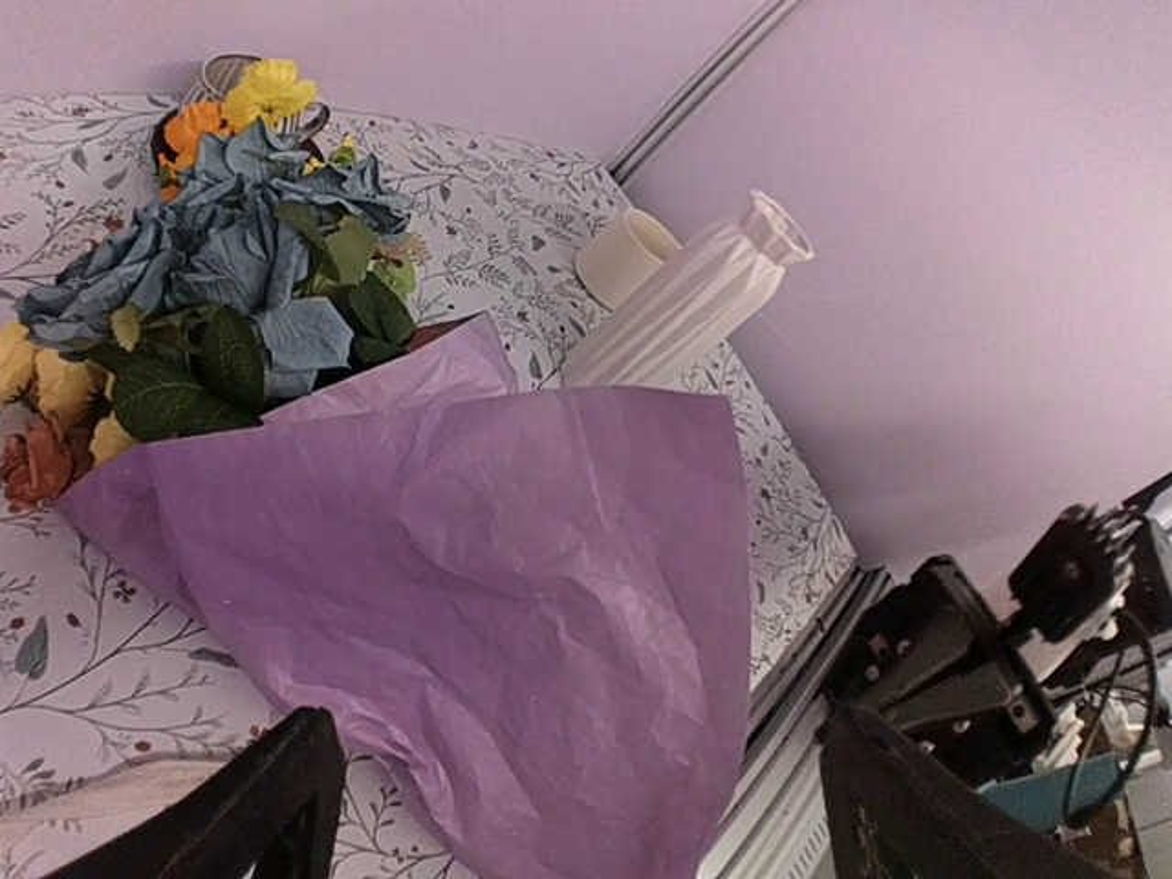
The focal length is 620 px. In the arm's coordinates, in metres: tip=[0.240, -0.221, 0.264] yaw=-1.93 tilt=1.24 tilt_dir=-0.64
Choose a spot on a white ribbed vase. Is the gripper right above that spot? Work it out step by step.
White ribbed vase: pixel (687, 303)
Where the gripper would land: (266, 795)
Error right in the picture ~ 0.181 m
Error up in the picture ~ 0.356 m
Picture right, in the arm's axes = (cos(yaw), sin(yaw)) = (cos(-1.93), sin(-1.93)) = (-0.352, -0.936)
Picture up, in the arm's axes = (-sin(yaw), cos(yaw)) = (0.936, -0.352)
Move = error right * picture right + error up * picture up = 0.181 * (-0.352, -0.936) + 0.356 * (0.936, -0.352) = (0.270, -0.295) m
Target = tip + move = (0.240, -0.221) + (0.270, -0.295) = (0.510, -0.516) m
Distance to move = sqrt(0.270**2 + (-0.295)**2) = 0.400 m
Lined up (within 0.02 m)? 0.400 >= 0.02, so no
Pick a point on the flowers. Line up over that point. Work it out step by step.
Flowers: pixel (238, 275)
Where the gripper would land: (266, 795)
Error right in the picture ~ -0.096 m
Error up in the picture ~ 0.178 m
Picture right, in the arm's axes = (cos(yaw), sin(yaw)) = (cos(-1.93), sin(-1.93)) = (-0.352, -0.936)
Picture up, in the arm's axes = (-sin(yaw), cos(yaw)) = (0.936, -0.352)
Move = error right * picture right + error up * picture up = -0.096 * (-0.352, -0.936) + 0.178 * (0.936, -0.352) = (0.200, 0.027) m
Target = tip + move = (0.240, -0.221) + (0.200, 0.027) = (0.440, -0.194) m
Distance to move = sqrt(0.200**2 + 0.027**2) = 0.202 m
Already lined up (within 0.02 m)? 0.202 >= 0.02, so no
